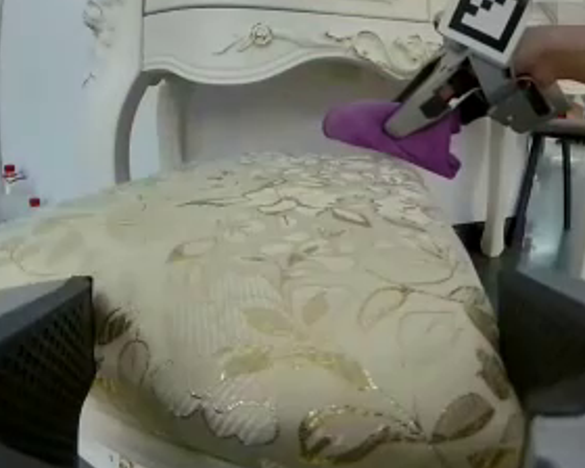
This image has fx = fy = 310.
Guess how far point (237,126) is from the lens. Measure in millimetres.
About 779 mm

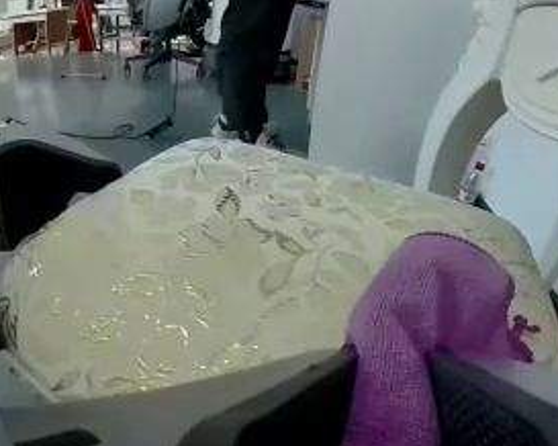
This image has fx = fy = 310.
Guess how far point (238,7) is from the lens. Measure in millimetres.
About 840 mm

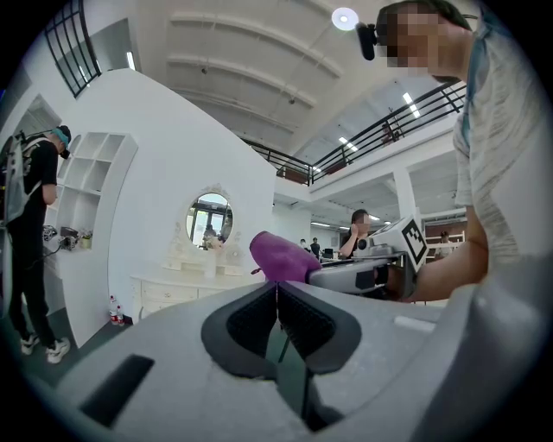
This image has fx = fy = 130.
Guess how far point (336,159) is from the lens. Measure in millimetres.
About 3239 mm

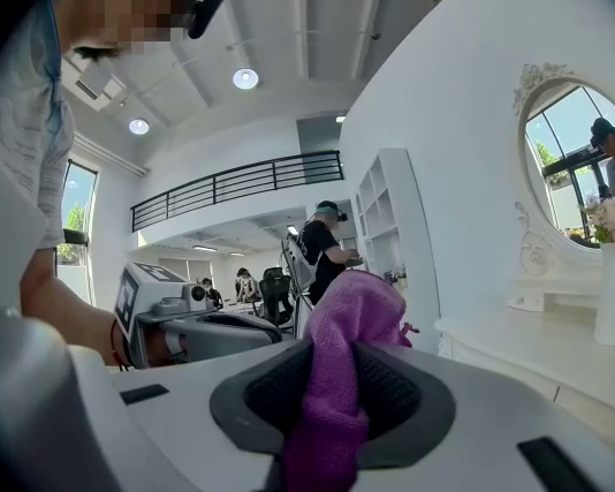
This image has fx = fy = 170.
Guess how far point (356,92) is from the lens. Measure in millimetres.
About 3553 mm

